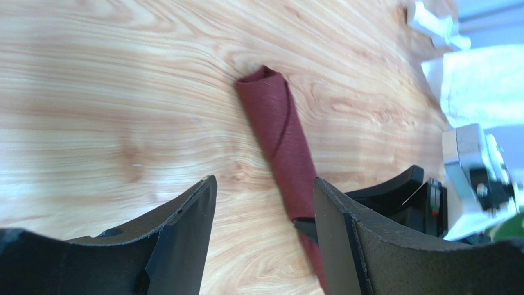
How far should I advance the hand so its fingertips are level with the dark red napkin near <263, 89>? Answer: 11 cm
